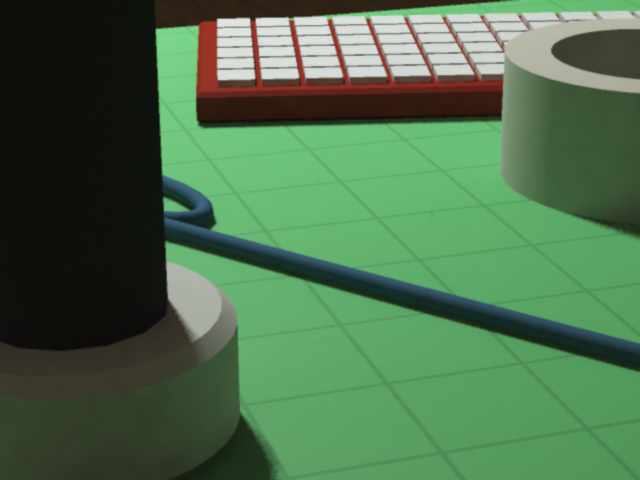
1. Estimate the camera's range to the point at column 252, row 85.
About 0.674 m
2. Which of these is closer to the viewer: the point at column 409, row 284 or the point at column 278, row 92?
The point at column 409, row 284
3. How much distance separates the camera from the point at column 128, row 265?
About 0.381 m
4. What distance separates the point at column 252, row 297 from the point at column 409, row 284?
About 0.050 m
